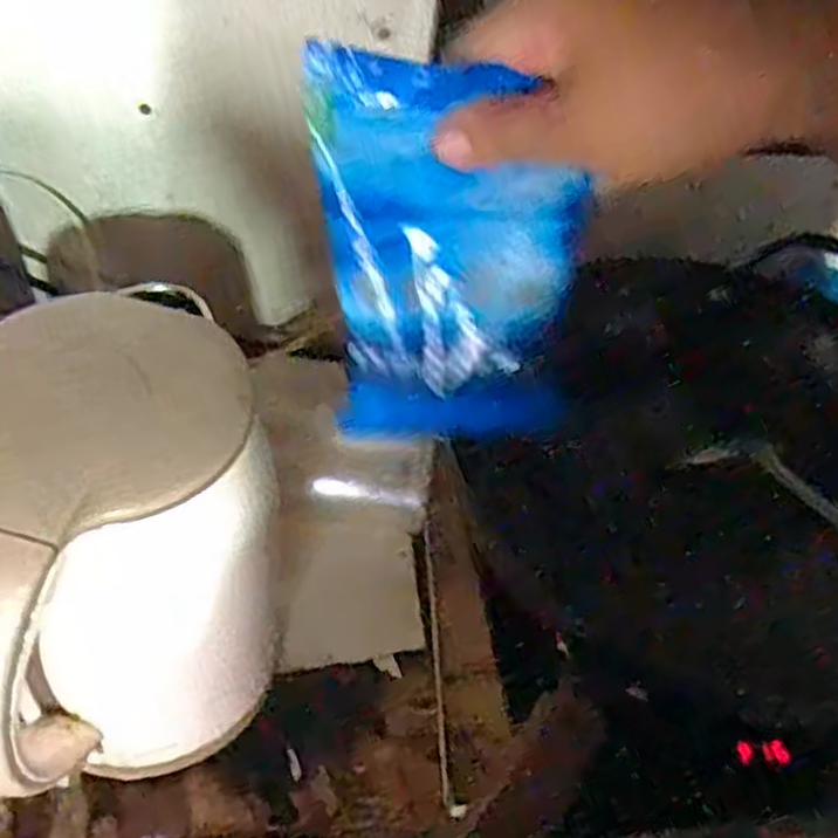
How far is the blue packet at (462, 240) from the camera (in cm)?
31.8
